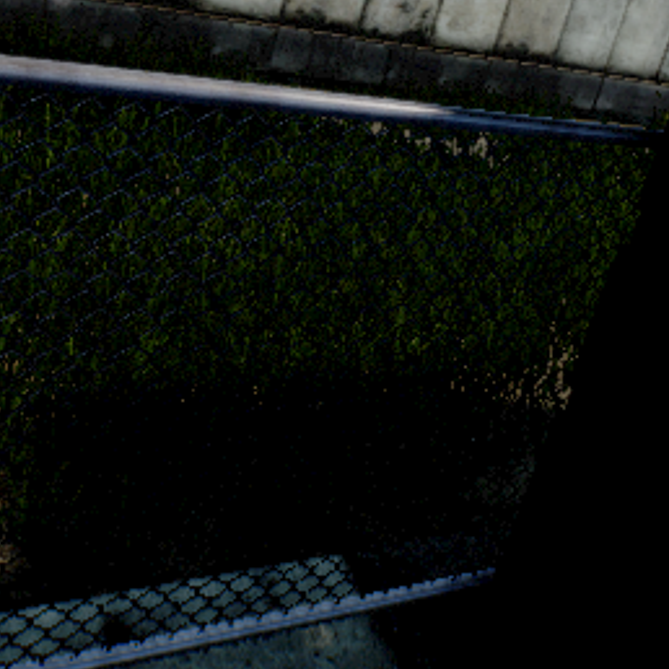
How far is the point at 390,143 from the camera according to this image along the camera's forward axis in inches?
369

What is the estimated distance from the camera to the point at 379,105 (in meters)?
2.25

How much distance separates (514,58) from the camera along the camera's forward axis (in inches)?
498

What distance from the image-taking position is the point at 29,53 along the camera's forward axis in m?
8.62

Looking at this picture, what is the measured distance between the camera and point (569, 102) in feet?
41.8

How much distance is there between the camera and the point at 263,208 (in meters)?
6.85

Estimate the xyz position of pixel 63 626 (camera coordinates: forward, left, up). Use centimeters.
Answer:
(331, 98, -100)

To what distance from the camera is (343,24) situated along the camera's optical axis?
1113cm

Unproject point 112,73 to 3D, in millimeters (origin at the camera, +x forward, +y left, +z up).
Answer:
(1898, 532, 631)

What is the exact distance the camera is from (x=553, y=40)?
12.8m

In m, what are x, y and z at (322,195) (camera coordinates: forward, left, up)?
(6.88, 0.09, 1.21)

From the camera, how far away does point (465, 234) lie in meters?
6.94
